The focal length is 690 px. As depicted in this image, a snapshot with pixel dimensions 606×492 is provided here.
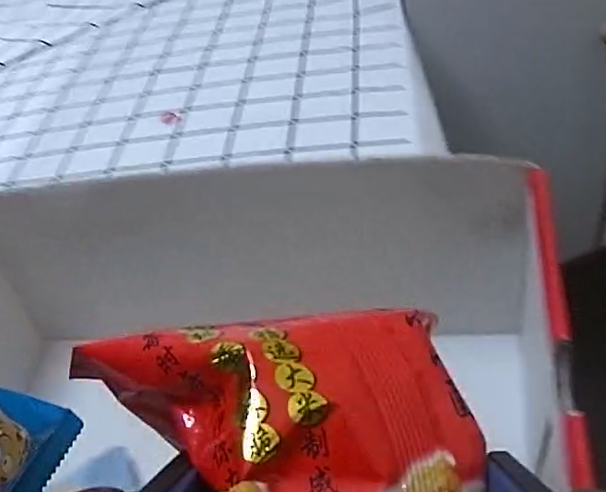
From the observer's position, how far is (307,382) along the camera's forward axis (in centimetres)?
12.8

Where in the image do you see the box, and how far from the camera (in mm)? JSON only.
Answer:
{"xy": [273, 229], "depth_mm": 321}

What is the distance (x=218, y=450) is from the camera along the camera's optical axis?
0.399 ft

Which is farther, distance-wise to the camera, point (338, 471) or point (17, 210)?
point (17, 210)

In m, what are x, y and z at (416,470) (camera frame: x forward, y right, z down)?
(0.122, 0.021, 0.042)

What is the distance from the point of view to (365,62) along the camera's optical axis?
1.926 ft

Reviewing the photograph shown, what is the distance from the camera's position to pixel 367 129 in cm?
50.9

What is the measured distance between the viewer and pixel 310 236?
321mm

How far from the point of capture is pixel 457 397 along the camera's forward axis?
0.140m

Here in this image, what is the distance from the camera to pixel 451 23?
2.506 ft

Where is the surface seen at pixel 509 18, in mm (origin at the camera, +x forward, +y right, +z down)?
(760, 240, -273)

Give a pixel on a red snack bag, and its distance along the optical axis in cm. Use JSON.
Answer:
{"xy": [310, 450], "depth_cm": 12.0}

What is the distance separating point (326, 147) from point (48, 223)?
0.759ft

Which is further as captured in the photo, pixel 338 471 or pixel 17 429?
pixel 17 429

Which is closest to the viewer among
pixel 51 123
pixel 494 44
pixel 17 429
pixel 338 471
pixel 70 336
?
pixel 338 471

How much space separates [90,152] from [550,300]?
1.411 ft

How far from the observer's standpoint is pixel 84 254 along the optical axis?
34.5cm

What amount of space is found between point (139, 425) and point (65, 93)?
0.419 metres
